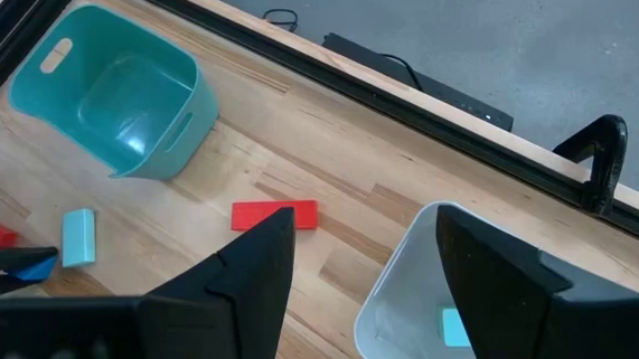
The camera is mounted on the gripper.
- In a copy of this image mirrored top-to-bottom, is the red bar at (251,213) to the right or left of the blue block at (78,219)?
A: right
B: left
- A
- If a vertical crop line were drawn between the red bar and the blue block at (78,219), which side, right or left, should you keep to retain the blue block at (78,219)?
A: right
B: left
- B
